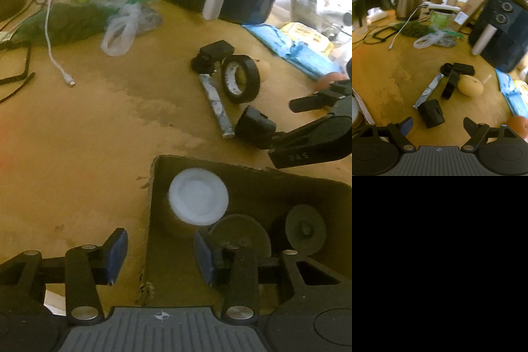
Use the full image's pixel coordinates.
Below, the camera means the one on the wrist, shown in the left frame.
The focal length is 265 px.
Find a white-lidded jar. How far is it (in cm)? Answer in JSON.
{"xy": [198, 196], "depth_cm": 23.0}
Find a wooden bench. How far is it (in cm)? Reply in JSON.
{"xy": [58, 151], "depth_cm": 30.9}
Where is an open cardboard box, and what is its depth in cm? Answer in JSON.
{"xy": [351, 222], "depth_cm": 23.4}
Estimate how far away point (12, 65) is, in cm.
36.8
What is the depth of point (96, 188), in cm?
29.6
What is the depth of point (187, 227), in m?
0.229
